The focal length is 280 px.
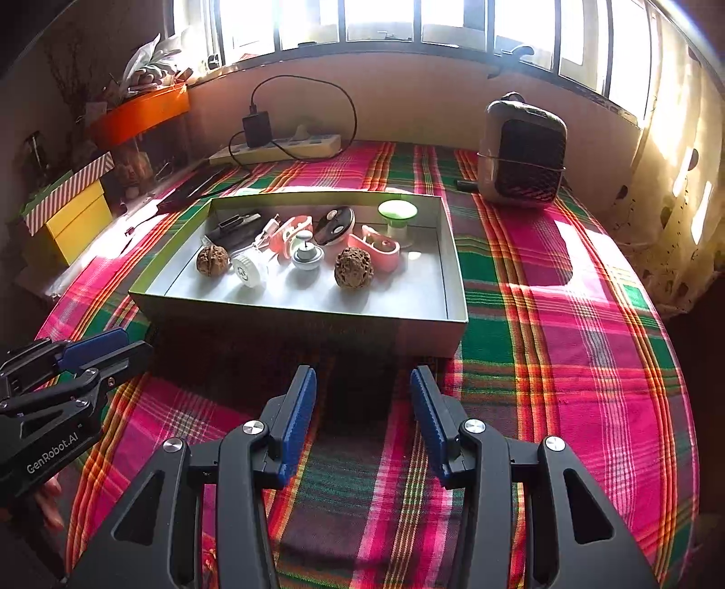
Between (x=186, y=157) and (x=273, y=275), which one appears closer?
(x=273, y=275)

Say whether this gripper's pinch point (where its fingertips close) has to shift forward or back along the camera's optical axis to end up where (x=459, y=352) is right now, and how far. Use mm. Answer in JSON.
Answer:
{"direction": "forward", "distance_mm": 38}

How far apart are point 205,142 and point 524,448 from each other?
2.550 ft

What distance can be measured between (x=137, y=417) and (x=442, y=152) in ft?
1.873

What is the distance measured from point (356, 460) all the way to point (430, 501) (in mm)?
44

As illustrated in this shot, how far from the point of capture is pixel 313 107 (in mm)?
461

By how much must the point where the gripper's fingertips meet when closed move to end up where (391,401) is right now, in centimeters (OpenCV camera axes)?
(1.6, 1.8, 1.9)

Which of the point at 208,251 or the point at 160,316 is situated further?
the point at 208,251

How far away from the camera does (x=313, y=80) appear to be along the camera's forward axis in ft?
1.369

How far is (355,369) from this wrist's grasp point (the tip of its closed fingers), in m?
0.034

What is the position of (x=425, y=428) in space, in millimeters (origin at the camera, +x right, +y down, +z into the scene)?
(23, 45, 92)

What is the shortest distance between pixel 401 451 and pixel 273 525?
0.078m

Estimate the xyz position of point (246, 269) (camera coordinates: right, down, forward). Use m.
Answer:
(-0.085, -0.026, 0.195)

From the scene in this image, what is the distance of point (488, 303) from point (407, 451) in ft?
0.407

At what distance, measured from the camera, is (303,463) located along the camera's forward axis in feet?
0.411

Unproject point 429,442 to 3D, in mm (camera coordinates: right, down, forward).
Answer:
(23, 46, 84)

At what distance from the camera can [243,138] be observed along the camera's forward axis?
0.512 m

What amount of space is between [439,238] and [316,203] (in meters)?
0.120

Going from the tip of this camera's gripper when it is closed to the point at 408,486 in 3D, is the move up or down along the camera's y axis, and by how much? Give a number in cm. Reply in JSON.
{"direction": "down", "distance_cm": 5.4}

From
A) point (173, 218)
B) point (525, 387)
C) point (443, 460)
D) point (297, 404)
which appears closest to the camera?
point (443, 460)

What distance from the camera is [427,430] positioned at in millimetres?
88

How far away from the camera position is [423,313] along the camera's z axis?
189mm

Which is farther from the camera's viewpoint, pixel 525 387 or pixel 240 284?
pixel 240 284

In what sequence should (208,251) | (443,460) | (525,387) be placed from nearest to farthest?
(443,460)
(525,387)
(208,251)

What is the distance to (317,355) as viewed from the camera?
0.169 m

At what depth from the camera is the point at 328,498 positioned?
0.369 ft

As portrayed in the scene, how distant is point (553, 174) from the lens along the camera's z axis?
253 millimetres
